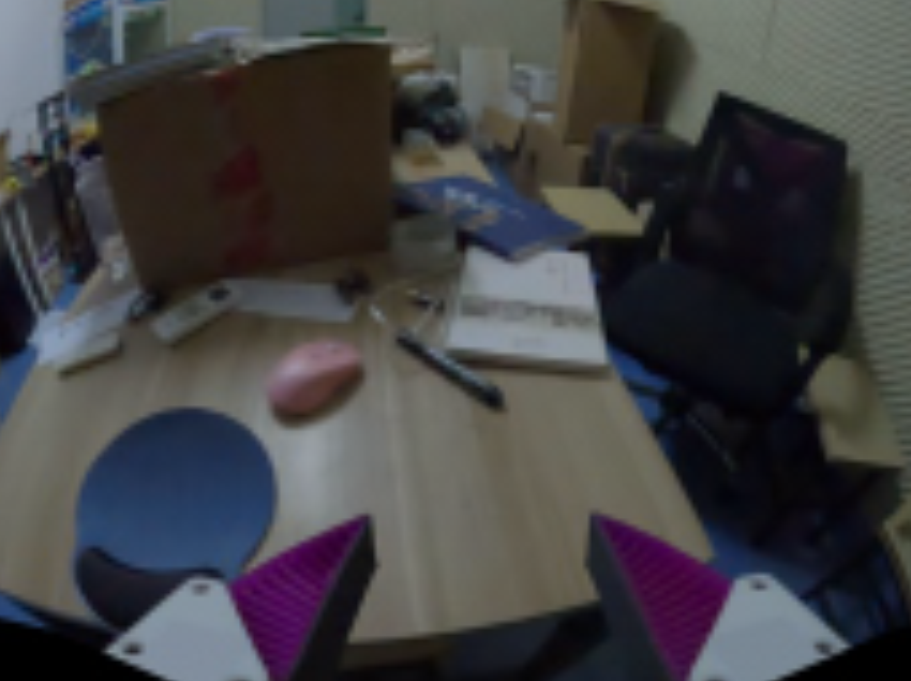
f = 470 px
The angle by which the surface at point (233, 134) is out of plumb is 2°.
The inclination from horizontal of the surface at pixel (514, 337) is 1°.
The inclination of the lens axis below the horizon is 41°.
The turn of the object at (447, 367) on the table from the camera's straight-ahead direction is 45°.
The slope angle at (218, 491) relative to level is 1°.
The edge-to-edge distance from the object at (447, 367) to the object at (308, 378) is 0.053 meters.
